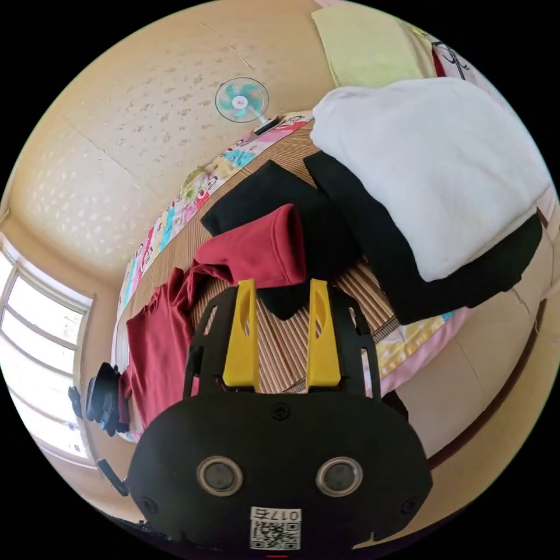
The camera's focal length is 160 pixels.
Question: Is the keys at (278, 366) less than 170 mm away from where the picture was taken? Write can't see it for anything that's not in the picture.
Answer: can't see it

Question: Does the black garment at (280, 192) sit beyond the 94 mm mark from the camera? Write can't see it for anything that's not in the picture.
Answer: Yes

